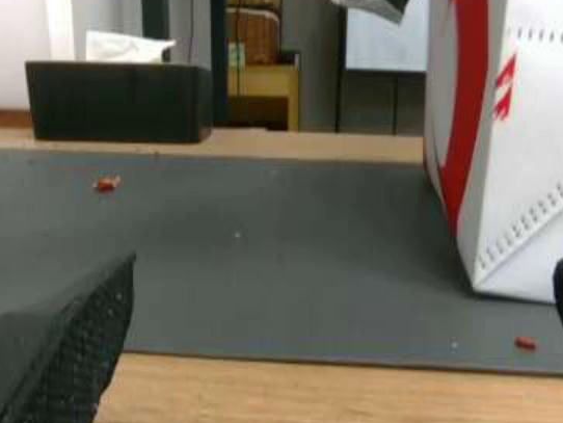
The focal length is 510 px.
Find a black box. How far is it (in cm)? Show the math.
Location: (85, 101)
Edge pixels: (29, 100), (210, 104)
Apparent size = sqrt((210 - 29)^2 + (104 - 100)^2) = 181 px
Physical size ≈ 24.3 cm
Depth = focal length * physical size / apparent size = 510 * 24.3 / 181 = 68.5 cm
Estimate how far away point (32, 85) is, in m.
0.675
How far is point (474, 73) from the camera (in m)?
0.289
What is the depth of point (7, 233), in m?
0.349
